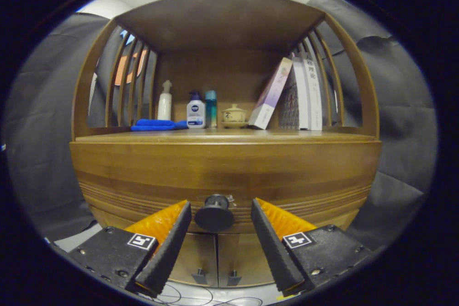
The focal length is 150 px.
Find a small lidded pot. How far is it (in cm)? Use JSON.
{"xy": [234, 115], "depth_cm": 42.7}
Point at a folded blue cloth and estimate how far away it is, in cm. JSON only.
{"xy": [153, 125], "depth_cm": 37.1}
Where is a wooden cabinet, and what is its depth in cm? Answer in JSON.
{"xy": [224, 174], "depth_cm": 15.5}
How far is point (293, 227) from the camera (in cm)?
8.3
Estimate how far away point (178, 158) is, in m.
0.16
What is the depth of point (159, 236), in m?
0.08
